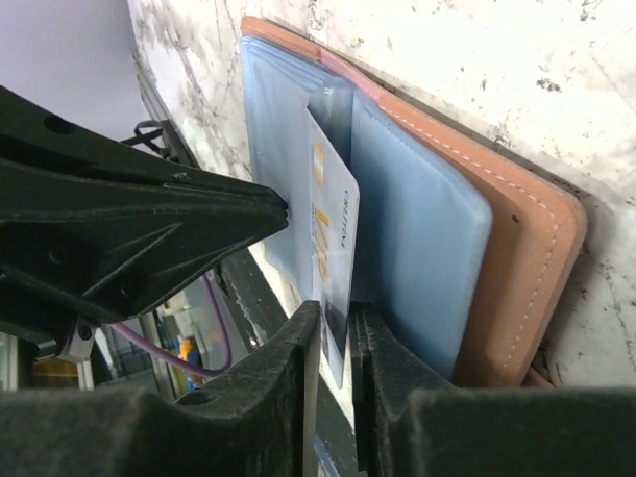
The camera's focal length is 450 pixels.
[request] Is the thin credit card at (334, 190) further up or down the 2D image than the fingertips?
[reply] Up.
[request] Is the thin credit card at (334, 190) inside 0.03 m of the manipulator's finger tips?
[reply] Nope.
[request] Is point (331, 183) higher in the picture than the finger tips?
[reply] Yep.
